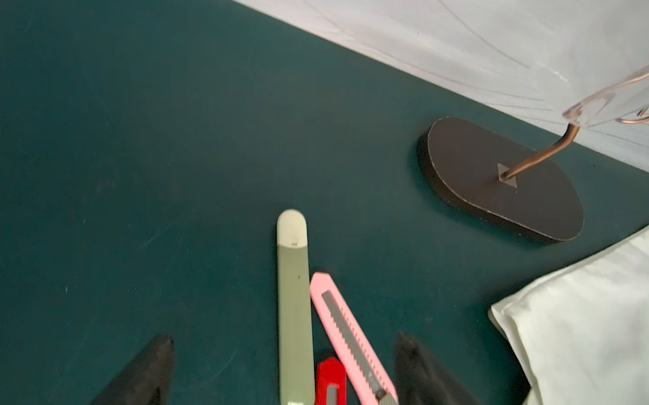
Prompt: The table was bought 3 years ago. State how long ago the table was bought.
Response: 3 years ago

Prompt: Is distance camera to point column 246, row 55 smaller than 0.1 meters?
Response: No

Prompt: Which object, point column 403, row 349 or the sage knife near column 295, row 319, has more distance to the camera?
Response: The sage knife near column 295, row 319

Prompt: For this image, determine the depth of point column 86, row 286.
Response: About 0.209 meters

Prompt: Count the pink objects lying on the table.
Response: One

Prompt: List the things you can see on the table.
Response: A sage green tool with a white end, a pink utility knife, a red object, a brown stand with a copper-coloured stem, and a white cloth.

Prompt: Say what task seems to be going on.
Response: Picking up a utility knife

